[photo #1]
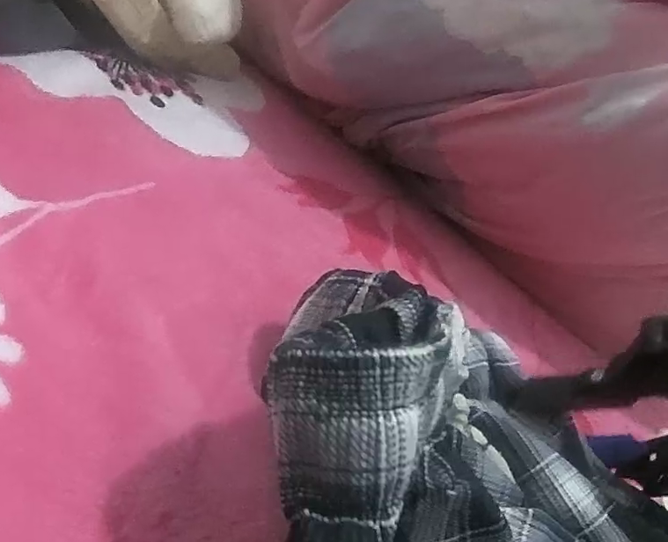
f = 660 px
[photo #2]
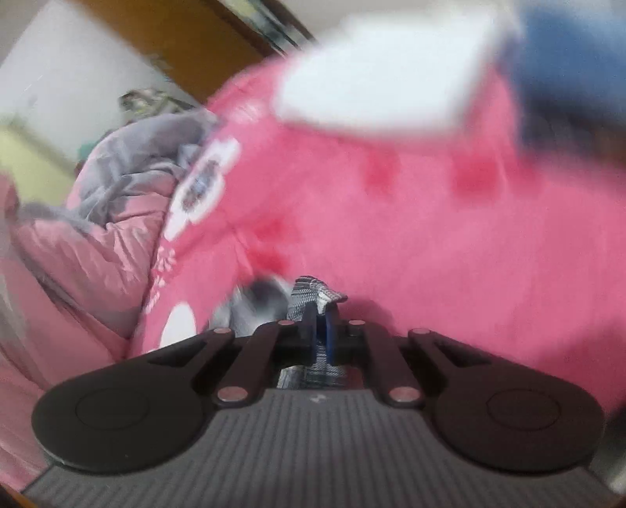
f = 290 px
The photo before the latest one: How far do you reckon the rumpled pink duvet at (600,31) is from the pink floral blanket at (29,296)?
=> The Euclidean distance from the rumpled pink duvet at (600,31) to the pink floral blanket at (29,296) measures 0.357 meters.
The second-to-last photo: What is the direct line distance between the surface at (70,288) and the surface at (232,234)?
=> Measured in 3D, the distance from the surface at (70,288) to the surface at (232,234) is 0.111 meters.
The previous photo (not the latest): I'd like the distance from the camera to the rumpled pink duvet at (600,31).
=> Seen from the camera, the rumpled pink duvet at (600,31) lies at a depth of 0.372 meters.
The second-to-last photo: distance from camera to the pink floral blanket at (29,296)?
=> The camera sees the pink floral blanket at (29,296) at a depth of 0.175 meters.
